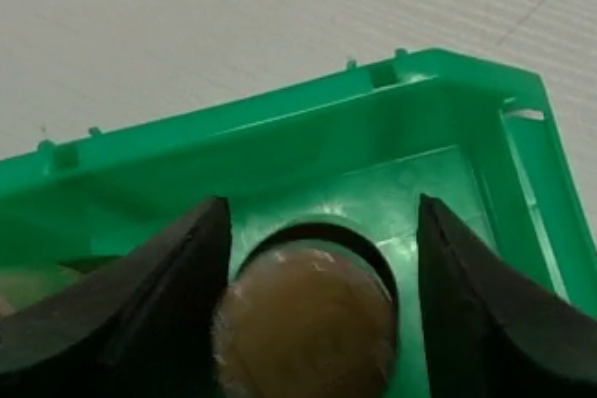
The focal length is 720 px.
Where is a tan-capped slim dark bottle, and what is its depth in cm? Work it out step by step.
Location: (306, 336)
Edge pixels: (212, 339), (395, 339)
Apparent size = 395 - 212 = 183 px
Physical size ≈ 2.7 cm
Depth = focal length * physical size / apparent size = 720 * 2.7 / 183 = 10.6 cm
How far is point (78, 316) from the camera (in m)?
0.084
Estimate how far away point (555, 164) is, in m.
0.230
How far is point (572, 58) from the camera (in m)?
0.276
